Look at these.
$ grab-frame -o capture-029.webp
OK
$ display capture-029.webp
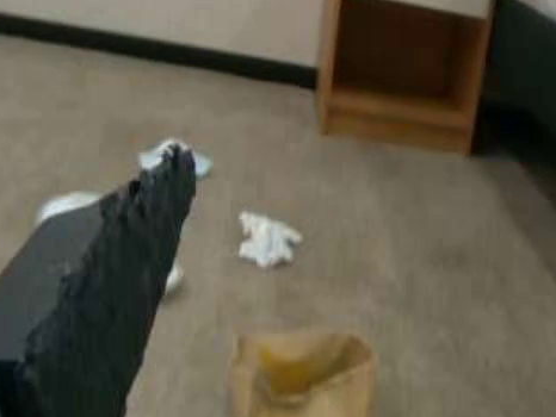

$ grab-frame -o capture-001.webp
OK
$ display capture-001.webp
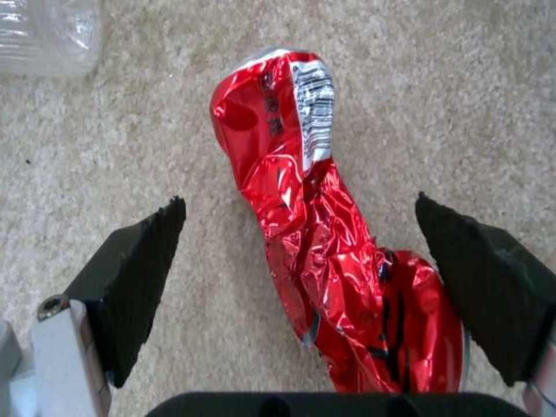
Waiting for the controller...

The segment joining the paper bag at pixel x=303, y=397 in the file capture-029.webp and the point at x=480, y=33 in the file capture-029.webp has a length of 0.99 m.
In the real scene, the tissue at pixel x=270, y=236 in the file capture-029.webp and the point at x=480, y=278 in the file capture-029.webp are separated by 0.38 m, point to point.
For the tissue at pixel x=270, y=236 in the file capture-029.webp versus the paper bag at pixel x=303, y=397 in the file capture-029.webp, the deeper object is the tissue.
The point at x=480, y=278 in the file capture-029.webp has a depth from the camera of 1.00 m.
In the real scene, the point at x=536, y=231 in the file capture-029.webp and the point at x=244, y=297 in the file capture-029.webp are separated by 0.65 m, point to point.
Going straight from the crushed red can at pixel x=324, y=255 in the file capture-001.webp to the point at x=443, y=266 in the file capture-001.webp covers 0.04 m.
